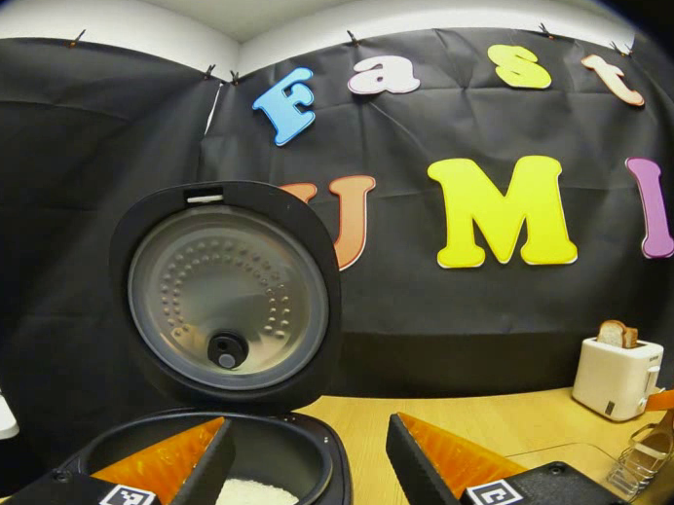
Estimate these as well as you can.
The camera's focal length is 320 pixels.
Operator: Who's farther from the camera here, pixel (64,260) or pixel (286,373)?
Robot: Between pixel (64,260) and pixel (286,373), the greater distance from the camera belongs to pixel (64,260).
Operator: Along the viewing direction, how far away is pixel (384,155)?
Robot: Looking through the camera, pixel (384,155) is about 78.2 centimeters away.
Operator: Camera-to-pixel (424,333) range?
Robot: The camera depth at pixel (424,333) is 65.3 centimeters.
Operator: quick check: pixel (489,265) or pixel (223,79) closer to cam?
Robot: Looking at pixel (489,265) and pixel (223,79), what sits nearer the lens is pixel (489,265).
